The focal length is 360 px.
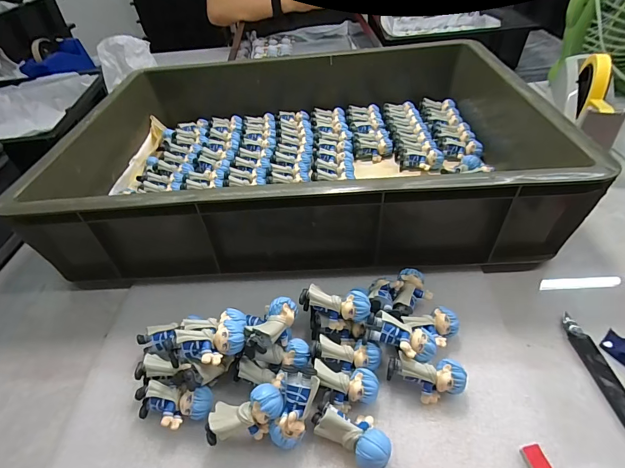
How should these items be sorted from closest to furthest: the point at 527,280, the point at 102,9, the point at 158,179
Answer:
1. the point at 527,280
2. the point at 158,179
3. the point at 102,9

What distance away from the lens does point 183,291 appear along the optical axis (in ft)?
1.346

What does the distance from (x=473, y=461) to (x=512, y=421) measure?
48mm

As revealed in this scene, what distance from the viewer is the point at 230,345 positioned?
29.3 cm

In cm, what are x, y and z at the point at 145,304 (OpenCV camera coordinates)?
(-19.0, 8.0, 39.7)

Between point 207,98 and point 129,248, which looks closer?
point 129,248

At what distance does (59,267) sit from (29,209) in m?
0.113

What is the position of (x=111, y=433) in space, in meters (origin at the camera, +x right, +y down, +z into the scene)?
(-0.174, 0.173, 0.299)

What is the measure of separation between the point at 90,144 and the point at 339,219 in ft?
1.174

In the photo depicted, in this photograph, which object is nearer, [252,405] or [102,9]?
[252,405]

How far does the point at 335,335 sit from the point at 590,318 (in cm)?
25.2

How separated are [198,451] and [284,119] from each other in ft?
1.756

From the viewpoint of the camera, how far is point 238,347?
0.978 ft

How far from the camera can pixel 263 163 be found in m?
0.555

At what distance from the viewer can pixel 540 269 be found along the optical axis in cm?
40.2

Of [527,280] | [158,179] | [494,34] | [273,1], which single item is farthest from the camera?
[273,1]

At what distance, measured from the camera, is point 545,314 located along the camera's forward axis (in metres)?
0.362

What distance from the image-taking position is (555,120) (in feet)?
1.295

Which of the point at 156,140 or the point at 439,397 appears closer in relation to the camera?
the point at 439,397

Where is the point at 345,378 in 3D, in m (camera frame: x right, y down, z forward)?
(0.028, 0.121, 0.297)

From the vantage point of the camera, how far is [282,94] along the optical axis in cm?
66.1

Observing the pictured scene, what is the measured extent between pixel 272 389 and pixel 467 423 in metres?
0.160

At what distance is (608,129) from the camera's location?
45.6 cm
